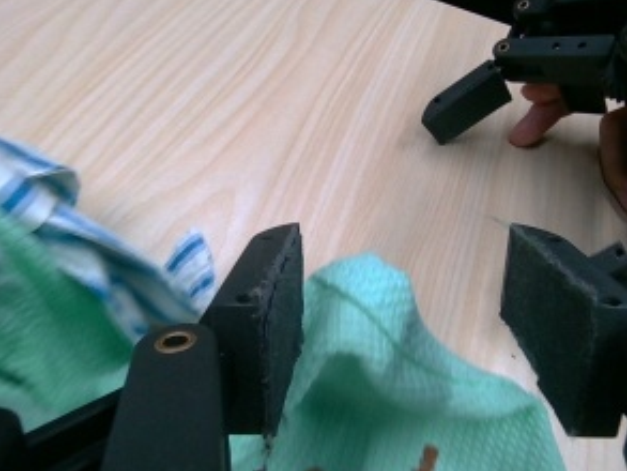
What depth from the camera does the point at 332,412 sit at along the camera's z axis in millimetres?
136

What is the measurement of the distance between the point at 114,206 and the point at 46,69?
0.092 meters

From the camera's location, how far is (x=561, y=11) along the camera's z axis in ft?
0.605

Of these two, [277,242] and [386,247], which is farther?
[386,247]

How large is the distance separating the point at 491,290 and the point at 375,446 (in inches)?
3.12

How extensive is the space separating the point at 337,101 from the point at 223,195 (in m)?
0.083

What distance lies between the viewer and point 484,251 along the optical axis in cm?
19.0

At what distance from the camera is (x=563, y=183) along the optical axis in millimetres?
219

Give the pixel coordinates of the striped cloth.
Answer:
[39,204]

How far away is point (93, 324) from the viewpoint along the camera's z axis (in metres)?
0.137

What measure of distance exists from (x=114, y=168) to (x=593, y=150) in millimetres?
235

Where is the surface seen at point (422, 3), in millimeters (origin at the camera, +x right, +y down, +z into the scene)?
(74, -157, 305)

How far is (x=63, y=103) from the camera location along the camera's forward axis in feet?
0.711

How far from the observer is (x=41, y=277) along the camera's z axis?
0.128 meters

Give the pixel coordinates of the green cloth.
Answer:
(392,392)

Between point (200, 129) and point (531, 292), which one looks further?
point (200, 129)

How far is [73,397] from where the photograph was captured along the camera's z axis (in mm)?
129

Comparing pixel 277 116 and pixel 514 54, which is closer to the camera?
pixel 514 54

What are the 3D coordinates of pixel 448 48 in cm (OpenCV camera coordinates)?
(8.3, -11.5, 27.7)
